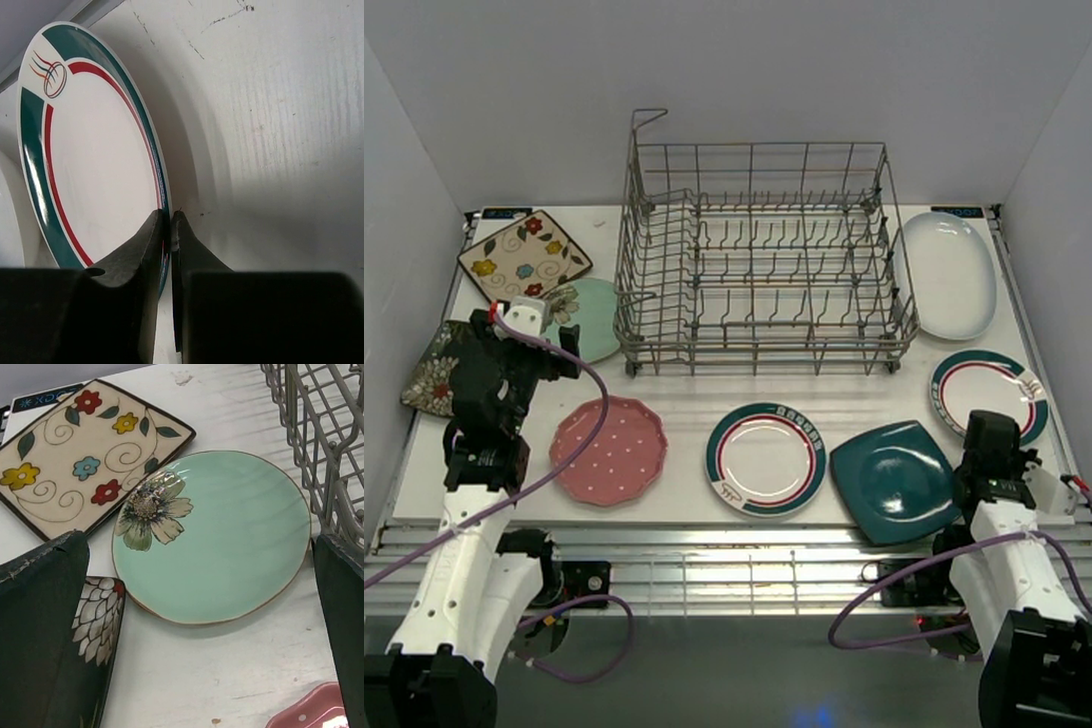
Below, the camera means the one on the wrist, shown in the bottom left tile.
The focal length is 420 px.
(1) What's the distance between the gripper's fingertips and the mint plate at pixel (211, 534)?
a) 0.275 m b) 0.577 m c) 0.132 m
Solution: a)
